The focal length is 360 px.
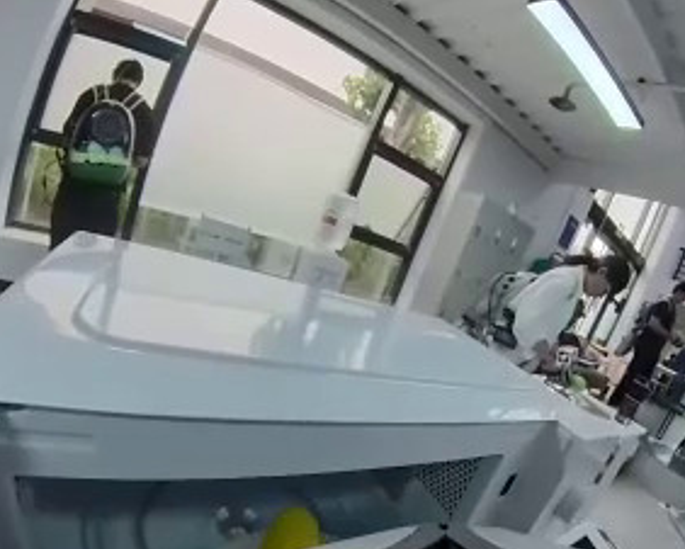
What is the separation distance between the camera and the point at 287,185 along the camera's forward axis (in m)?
3.410

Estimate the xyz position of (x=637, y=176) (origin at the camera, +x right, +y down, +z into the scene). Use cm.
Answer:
(293.3, -117.0, 303.5)

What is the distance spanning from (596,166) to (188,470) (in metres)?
4.575

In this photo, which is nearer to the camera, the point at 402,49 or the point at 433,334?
the point at 433,334

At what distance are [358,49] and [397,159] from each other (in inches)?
42.71

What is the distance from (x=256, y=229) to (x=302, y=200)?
490 millimetres

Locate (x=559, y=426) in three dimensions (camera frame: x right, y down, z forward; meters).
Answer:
(0.169, 0.118, 0.239)

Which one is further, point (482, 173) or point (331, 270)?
point (482, 173)

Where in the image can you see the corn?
(290, 530)

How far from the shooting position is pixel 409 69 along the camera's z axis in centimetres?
322.3

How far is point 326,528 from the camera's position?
13.12 inches

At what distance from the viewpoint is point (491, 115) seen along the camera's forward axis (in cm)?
345.5

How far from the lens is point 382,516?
1.101 feet

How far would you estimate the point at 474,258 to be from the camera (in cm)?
346.9

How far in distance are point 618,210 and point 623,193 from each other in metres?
1.553

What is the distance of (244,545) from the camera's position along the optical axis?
288 millimetres

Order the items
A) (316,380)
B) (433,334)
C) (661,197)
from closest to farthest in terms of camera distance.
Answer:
1. (316,380)
2. (433,334)
3. (661,197)

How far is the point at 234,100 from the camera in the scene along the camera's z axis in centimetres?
304.0
